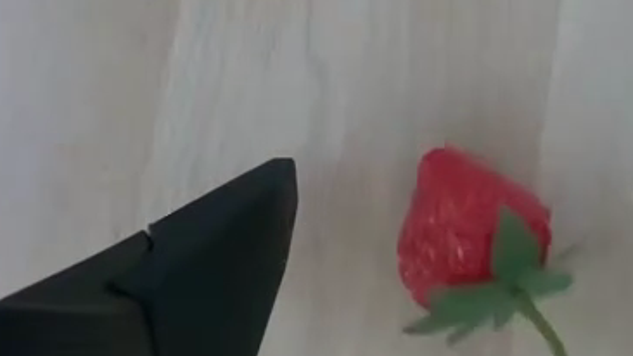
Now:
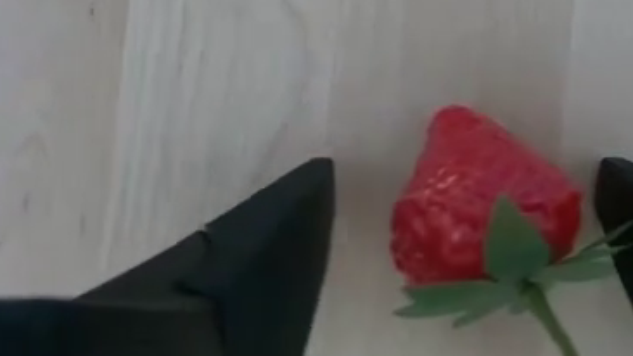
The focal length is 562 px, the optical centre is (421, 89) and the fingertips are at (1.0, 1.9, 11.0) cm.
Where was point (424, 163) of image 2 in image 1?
[422, 195]
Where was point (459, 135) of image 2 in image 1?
[449, 171]
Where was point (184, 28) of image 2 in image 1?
[219, 69]
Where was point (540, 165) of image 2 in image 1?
[512, 193]
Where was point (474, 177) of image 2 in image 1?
[466, 203]
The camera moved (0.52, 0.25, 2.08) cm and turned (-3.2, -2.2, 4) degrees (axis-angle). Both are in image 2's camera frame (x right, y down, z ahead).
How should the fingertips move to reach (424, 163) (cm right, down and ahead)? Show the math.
In image 1: (422, 195)
Lens distortion: small
Without the rotation = (422, 195) rotated by (3.2, 2.2, -4) degrees = (450, 162)
Disparity in x = 450 - 424 = 26 px
Pixels from centre = 450 - 421 = 29 px
Depth = (focal length · move right - pixels from centre · move ahead) / disparity = (562 · 0.52 - 29 · 2.08) / 26 = (292.24 - 60.32) / 26 = 231.92 / 26 = 8.9 cm
Right of the camera = (x - centre x) · depth / focal length = (424 - 421) · 8.9 / 562 = 0.0 cm
Down from the camera = (y - centre y) · depth / focal length = (163 - 89) · 8.9 / 562 = 1.2 cm
From the fingertips = (right, down, depth) - fingertips = (0.0, 1.2, 8.9) - (1.0, 1.9, 11.0) = (-1.0, -0.7, -2.1) cm
If I closed now, would that point be between the fingertips? maybe
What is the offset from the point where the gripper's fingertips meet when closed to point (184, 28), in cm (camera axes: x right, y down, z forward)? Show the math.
In image 1: (219, 69)
Lens distortion: small
Without the rotation = (219, 69) rotated by (3.2, 2.2, -4) degrees = (241, 51)
Disparity in x = 241 - 184 = 57 px
Pixels from centre = 241 - 421 = -180 px
Depth = (focal length · move right - pixels from centre · move ahead) / disparity = (562 · 0.52 - (-180) · 2.08) / 57 = (292.24 - (-374.4)) / 57 = 666.64 / 57 = 11.7 cm
Right of the camera = (x - centre x) · depth / focal length = (184 - 421) · 11.7 / 562 = -4.9 cm
Down from the camera = (y - centre y) · depth / focal length = (28 - 89) · 11.7 / 562 = -1.3 cm
From the fingertips = (right, down, depth) - fingertips = (-4.9, -1.3, 11.7) - (1.0, 1.9, 11.0) = (-5.9, -3.2, 0.7) cm
If I closed now, would that point be between the fingertips? no
